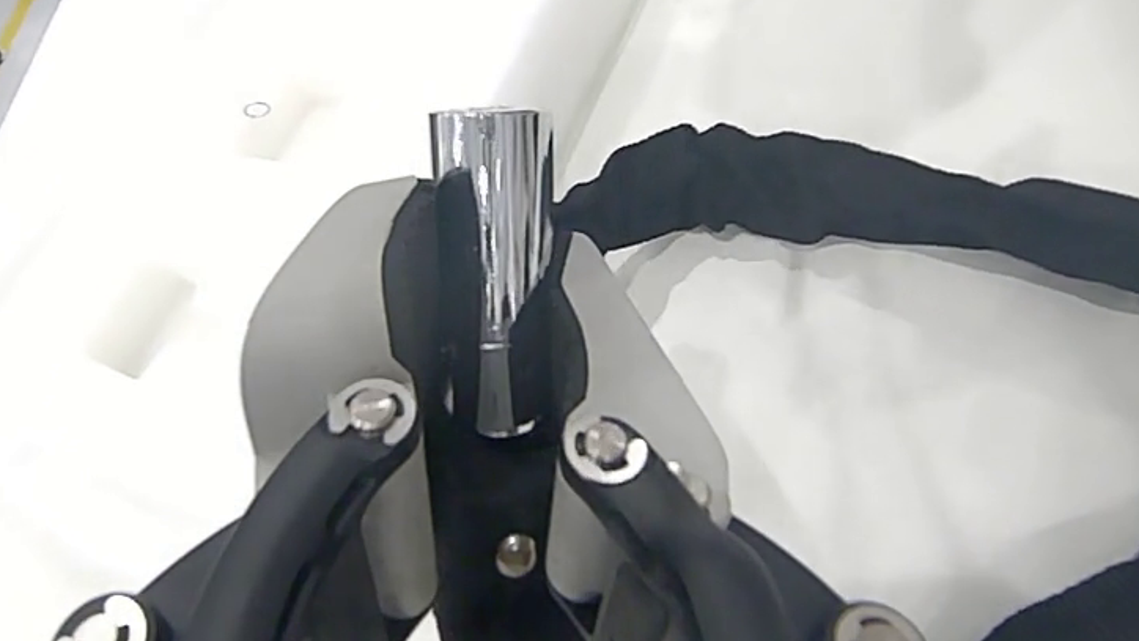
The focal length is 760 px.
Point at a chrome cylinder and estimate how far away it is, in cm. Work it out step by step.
Location: (491, 156)
Edge pixels: (492, 109), (492, 437)
Size in the image = 437 - 109 = 328 px
True size ≈ 4.7 cm
Depth = focal length · true size / size in the image = 760 · 4.7 / 328 = 10.9 cm
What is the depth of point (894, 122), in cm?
22.3
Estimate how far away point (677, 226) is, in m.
0.23
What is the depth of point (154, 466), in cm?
21.0
